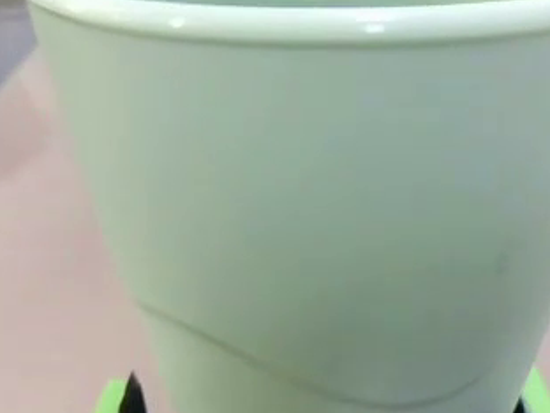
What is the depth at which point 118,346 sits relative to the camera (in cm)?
23.2

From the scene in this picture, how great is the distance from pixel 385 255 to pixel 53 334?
20.9 centimetres

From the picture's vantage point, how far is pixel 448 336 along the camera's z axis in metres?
0.069

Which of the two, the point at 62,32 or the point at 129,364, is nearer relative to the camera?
the point at 62,32

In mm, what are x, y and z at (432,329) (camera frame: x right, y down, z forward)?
(17, 13, 67)

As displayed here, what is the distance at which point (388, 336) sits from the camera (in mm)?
67

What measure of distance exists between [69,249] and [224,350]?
0.225 metres

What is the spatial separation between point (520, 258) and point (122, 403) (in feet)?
0.281

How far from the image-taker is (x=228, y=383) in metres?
0.078

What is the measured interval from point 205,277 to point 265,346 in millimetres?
11

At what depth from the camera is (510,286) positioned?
68mm

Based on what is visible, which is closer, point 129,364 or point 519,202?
point 519,202

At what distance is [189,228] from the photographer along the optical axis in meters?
0.062

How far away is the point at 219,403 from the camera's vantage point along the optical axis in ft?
0.270

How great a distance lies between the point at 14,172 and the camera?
33.9 cm

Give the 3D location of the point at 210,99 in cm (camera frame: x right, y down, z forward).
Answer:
(-0.5, -0.9, 5.1)

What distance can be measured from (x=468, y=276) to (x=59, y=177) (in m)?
0.302

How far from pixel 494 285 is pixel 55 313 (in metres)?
0.216

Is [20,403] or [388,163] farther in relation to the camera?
[20,403]

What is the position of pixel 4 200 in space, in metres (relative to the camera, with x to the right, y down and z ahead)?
(-0.142, -0.002, 0.317)

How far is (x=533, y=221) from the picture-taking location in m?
0.062
